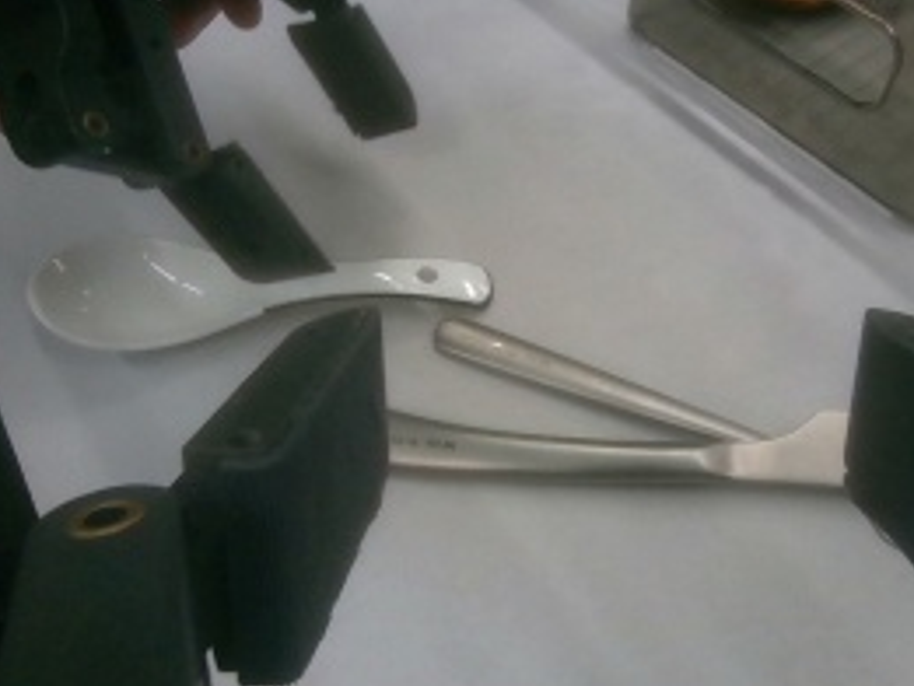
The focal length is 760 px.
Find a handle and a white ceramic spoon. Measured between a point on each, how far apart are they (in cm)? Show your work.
Handle: pixel (471, 341), depth: about 23.2 cm
White ceramic spoon: pixel (131, 295), depth: about 22.8 cm
Difference across the image: about 10.3 cm
Depth difference = 23.2 - 22.8 = 0.4 cm
Distance = sqrt(difference across the image^2 + depth difference^2) = sqrt(10.3^2 + 0.4^2) = 10.3 cm
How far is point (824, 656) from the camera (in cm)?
18.4
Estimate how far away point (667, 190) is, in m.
0.267
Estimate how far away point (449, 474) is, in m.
0.211
